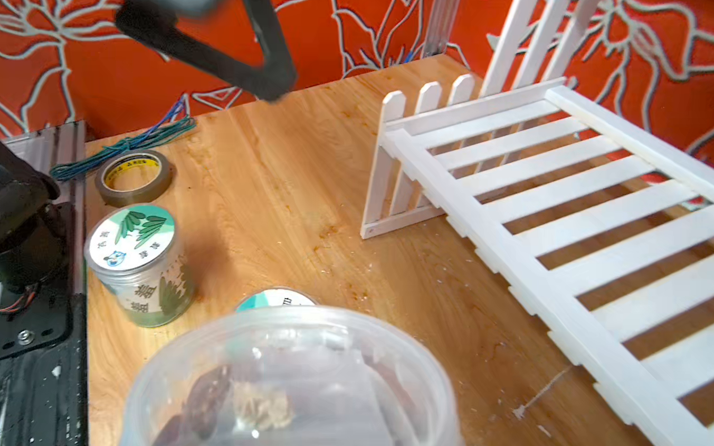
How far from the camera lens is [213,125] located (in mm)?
572

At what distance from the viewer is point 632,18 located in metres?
0.55

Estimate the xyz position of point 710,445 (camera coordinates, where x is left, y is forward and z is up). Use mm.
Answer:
(-154, 189, -93)

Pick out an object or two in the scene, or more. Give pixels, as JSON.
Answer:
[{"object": "seed container", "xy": [289, 418]}]

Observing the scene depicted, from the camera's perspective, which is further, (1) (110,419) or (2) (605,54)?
(2) (605,54)

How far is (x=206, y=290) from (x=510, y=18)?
37.2 centimetres

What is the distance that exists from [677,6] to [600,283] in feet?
1.41

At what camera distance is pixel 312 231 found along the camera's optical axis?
0.44 meters

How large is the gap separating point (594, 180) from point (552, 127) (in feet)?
0.24

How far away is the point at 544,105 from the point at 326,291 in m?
0.30

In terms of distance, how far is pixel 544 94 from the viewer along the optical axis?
0.43 m

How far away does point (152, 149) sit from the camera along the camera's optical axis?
1.614 feet

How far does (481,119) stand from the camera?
39.2cm

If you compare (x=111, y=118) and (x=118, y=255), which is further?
(x=111, y=118)

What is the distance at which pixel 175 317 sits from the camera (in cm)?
33.3

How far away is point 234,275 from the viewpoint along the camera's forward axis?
38.1 centimetres

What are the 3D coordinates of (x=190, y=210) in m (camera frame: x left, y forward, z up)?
(0.223, 0.440, 0.016)

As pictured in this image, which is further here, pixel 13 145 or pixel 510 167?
pixel 13 145
